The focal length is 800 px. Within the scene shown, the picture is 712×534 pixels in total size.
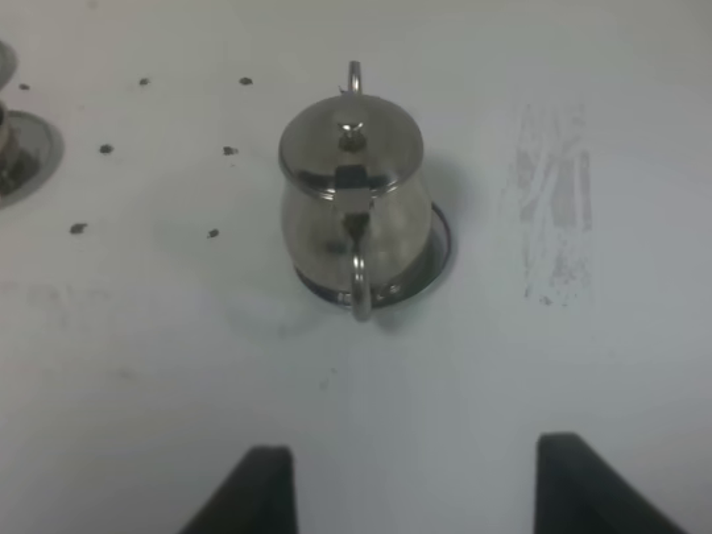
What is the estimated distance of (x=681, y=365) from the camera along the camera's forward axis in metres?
0.41

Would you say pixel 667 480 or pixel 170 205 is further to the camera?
pixel 170 205

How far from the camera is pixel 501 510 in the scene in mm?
377

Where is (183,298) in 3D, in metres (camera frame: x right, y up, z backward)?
(-0.101, -0.019, -0.475)

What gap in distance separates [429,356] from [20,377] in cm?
22.6

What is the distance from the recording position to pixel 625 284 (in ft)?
1.47

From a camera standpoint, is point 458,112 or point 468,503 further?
point 458,112

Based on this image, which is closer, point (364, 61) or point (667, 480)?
point (667, 480)

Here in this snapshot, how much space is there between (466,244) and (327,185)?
0.12m

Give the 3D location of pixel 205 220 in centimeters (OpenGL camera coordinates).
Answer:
(-9.5, 2.9, -51.1)

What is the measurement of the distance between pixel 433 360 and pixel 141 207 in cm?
22.1

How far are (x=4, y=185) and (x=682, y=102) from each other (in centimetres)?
45.2

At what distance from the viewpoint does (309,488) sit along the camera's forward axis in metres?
0.40

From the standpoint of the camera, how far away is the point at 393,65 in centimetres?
59.0

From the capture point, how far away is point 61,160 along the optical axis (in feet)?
1.85

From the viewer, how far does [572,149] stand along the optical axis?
0.52 m

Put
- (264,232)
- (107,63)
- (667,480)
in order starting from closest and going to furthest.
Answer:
(667,480) → (264,232) → (107,63)

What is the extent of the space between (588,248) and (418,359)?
12.3cm

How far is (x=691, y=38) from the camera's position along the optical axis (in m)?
0.57

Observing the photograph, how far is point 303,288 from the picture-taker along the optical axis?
1.545 feet

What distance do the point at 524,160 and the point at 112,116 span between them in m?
0.29

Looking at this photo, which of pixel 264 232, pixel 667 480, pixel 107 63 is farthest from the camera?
pixel 107 63

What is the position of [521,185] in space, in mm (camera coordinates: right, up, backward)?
(104, 51, -502)
